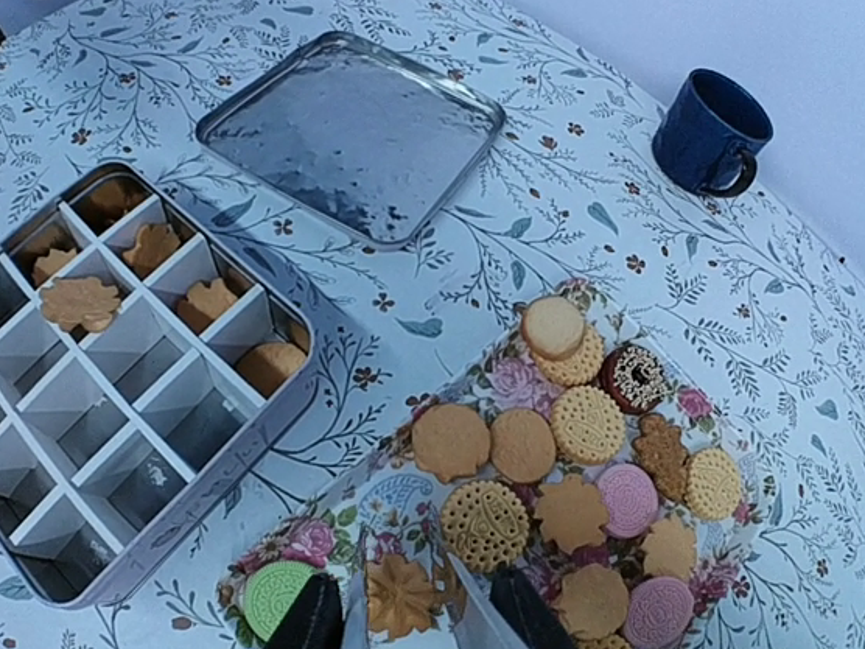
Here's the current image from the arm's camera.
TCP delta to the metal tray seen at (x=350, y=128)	4 centimetres left, then 6 centimetres up, then 34 centimetres forward.
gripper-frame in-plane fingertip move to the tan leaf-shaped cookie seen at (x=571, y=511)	8 centimetres right, then 11 centimetres down.
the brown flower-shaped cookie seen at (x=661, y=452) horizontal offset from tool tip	15 centimetres right.
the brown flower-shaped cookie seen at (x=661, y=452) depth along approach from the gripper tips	16 centimetres.
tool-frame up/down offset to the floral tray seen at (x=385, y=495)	11 centimetres down.
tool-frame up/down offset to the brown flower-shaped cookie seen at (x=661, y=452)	11 centimetres down.
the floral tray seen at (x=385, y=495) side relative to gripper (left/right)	Left.
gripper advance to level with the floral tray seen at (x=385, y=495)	14 centimetres.
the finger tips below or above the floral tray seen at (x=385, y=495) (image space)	Below.
